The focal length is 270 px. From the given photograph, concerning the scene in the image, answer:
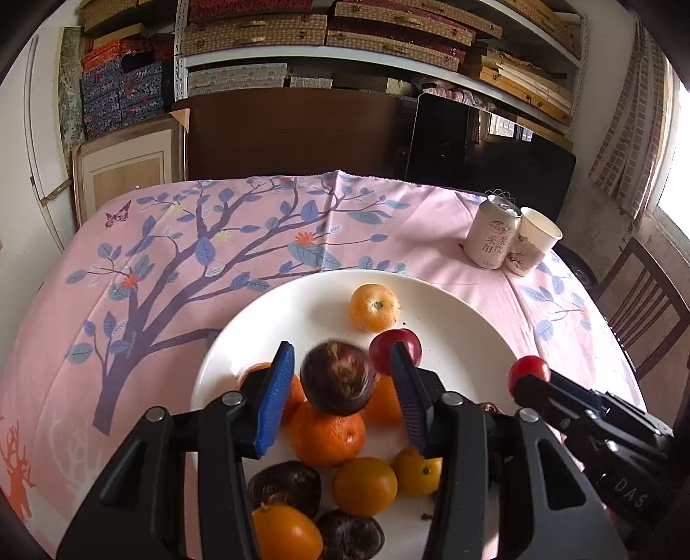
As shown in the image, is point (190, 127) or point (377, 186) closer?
point (377, 186)

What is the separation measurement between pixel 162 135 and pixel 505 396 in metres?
1.177

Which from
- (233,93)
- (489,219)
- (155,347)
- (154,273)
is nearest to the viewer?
(155,347)

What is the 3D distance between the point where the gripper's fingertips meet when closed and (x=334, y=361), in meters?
0.018

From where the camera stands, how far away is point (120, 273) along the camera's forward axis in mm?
248

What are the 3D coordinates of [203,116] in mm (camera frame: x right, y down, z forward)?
(-524, -634, 760)

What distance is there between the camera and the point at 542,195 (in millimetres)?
1007

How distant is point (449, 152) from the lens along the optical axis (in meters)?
0.884

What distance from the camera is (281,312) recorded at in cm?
21.2

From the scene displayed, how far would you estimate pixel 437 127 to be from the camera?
32.32 inches

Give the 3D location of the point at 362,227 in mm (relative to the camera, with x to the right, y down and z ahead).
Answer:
(28, -76, 357)

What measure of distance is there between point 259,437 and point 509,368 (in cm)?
21.3

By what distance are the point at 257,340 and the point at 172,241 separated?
0.699 feet

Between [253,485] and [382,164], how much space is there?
107.4 centimetres

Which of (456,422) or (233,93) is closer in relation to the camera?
(456,422)

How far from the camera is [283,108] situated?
0.803m

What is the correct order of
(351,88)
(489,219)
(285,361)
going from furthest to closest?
(351,88) > (489,219) > (285,361)

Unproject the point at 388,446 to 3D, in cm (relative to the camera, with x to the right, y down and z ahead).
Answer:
(3.3, 11.5, 15.9)

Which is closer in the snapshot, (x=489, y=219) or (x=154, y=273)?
(x=154, y=273)

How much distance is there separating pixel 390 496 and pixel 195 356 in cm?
18.2

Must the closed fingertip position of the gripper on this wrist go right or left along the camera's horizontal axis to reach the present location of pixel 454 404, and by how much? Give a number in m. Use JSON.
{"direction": "right", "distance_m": 0.036}

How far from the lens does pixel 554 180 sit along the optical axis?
943mm

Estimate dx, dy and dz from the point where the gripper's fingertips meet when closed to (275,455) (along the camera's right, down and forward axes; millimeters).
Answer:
(-44, 80, 16)

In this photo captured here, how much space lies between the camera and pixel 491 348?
0.207 metres

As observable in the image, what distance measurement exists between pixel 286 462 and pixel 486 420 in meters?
0.119

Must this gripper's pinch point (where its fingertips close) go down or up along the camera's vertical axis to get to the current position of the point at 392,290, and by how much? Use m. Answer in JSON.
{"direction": "up", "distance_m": 0.028}

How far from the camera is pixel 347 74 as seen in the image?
0.859 metres
